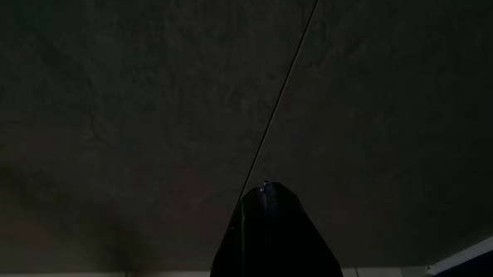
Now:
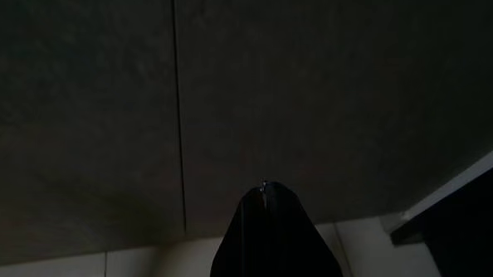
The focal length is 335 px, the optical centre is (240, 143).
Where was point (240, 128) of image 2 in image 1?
[307, 168]
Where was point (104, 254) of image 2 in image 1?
[123, 274]
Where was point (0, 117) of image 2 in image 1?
[94, 132]
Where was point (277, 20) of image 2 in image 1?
[381, 75]
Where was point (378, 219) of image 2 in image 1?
[399, 269]
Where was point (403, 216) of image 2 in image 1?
[428, 271]
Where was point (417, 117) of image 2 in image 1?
[474, 176]
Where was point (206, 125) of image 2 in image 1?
[278, 161]
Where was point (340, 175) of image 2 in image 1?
[382, 223]
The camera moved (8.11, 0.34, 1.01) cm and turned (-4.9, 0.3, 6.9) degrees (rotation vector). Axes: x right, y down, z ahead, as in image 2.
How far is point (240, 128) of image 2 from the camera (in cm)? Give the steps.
Same point in image 1: (307, 168)
Lens distortion: small
Corrected for the turn = (307, 168) rotated by (4.9, -0.3, -6.9) degrees = (306, 131)
Shift in x = 306 - 240 = 66 px
Pixels from centre = 306 - 240 = 66 px
Depth = (focal length · move right - pixels from centre · move ahead) / shift = (335 · 8.11 - 66 · 1.01) / 66 = (2716.85 - 66.66) / 66 = 2650.19 / 66 = 40.2 cm
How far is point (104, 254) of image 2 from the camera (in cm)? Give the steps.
Same point in image 1: (123, 274)
Lens distortion: small
Corrected for the turn = (123, 274) rotated by (4.9, -0.3, -6.9) degrees = (139, 255)
Shift in x = 139 - 104 = 35 px
Pixels from centre = 139 - 240 = -101 px
Depth = (focal length · move right - pixels from centre · move ahead) / shift = (335 · 8.11 - (-101) · 1.01) / 35 = (2716.85 - (-102.01)) / 35 = 2818.86 / 35 = 80.5 cm
